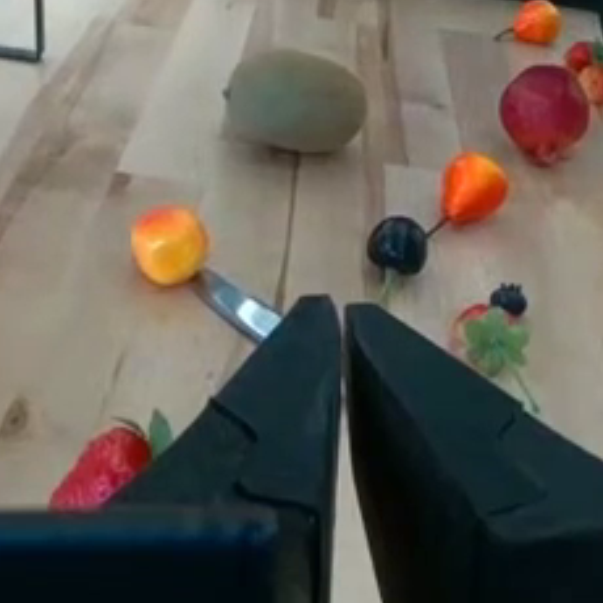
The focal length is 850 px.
Q1. If you average the pixel positions of the red apple-like ball near (546,103) and the brown-green kiwi-like ball near (294,95), is the result to the left or right of the red apple-like ball near (546,103)?
A1. Left

Q2. A pointer held at the red apple-like ball near (546,103) should indicate the brown-green kiwi-like ball near (294,95). Which way in the image does it aim horizontally, left or right?
A2. Left

